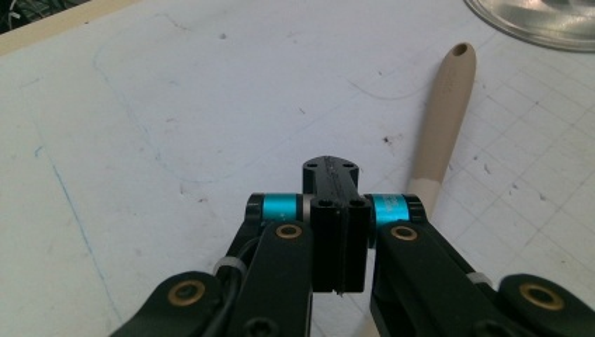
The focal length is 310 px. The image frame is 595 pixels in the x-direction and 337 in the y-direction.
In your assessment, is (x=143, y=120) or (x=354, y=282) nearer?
(x=354, y=282)

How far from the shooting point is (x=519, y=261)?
0.15m

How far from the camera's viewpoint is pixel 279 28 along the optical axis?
0.813ft

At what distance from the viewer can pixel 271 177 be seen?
17.7 cm

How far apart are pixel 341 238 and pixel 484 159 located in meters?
0.15

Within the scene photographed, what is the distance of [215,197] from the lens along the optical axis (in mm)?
172

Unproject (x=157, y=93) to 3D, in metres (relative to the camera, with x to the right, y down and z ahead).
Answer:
(-0.099, -0.053, 0.215)

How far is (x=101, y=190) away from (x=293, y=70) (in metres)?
0.15

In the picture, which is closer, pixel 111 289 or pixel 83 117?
pixel 111 289

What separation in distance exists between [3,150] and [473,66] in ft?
1.02

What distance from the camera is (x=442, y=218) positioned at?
16.2 cm

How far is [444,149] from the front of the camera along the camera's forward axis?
0.18 meters

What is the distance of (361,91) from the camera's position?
20.9 cm

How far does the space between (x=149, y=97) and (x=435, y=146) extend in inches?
7.53

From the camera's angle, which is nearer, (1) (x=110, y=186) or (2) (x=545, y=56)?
(1) (x=110, y=186)

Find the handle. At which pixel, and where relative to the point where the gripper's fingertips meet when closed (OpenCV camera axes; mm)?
[444,118], offset (79, -38, 71)

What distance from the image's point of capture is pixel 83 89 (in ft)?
0.72

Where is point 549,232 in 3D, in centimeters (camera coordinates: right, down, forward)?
(13.0, 3.3, 15.6)
